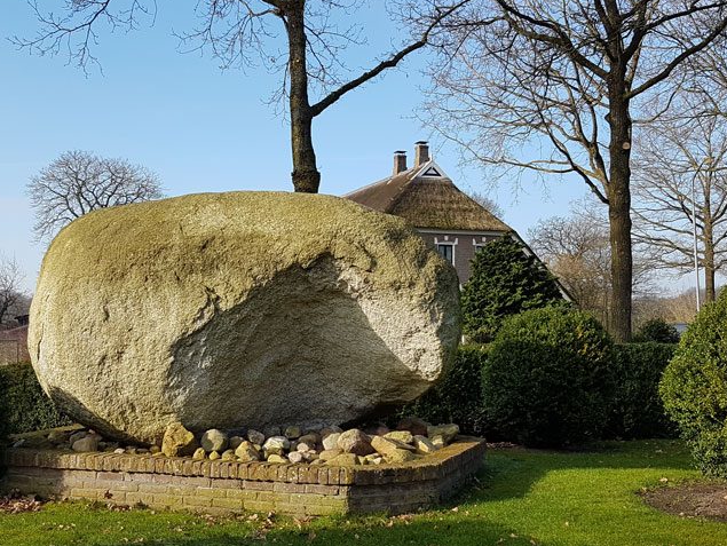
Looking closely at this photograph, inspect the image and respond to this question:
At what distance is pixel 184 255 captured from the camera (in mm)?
7937

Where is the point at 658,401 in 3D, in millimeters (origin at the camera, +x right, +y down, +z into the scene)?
(5462, 2389, 14659)

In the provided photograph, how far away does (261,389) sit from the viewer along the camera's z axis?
848cm

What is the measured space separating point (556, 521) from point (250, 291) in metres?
3.69

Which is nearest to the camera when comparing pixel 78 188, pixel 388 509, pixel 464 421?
pixel 388 509

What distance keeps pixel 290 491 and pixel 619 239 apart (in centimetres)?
1155

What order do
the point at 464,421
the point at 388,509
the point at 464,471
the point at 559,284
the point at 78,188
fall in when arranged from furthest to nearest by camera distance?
the point at 78,188, the point at 559,284, the point at 464,421, the point at 464,471, the point at 388,509

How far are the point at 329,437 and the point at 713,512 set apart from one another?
387 centimetres

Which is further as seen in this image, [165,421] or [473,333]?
[473,333]

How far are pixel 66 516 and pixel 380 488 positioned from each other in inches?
123

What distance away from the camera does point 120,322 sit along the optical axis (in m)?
7.88

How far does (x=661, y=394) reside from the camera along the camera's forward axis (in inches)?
335

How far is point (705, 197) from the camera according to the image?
37561mm

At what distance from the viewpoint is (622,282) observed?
16958mm

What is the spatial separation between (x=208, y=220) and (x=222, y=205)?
24 centimetres

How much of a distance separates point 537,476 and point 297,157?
7.95 m

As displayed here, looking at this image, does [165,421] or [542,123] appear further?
[542,123]

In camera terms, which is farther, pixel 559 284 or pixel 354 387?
pixel 559 284

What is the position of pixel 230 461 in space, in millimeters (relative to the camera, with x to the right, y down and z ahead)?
(-1332, 1893, 7703)

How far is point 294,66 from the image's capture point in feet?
50.6

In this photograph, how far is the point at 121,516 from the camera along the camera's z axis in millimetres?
7429

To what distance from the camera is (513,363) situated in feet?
40.1

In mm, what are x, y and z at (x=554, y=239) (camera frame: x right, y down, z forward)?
(11993, -2026, 50303)
